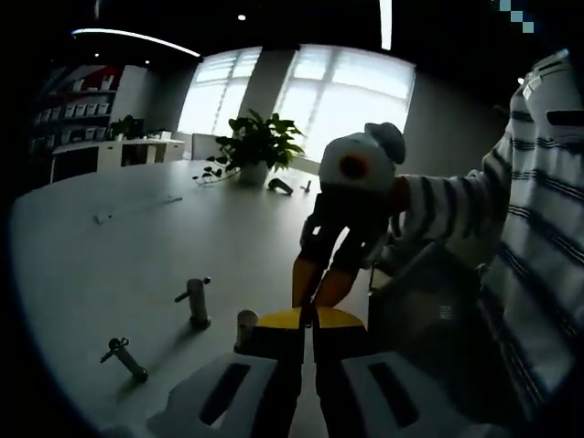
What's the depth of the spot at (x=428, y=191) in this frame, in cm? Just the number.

21.9

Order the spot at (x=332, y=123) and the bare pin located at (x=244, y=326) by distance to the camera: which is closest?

bare pin located at (x=244, y=326)

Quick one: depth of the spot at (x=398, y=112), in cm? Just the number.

190.9

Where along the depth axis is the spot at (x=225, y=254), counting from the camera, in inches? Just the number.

13.8

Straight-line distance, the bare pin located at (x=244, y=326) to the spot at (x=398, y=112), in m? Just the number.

2.659

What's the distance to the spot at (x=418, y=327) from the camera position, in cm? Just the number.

20.7

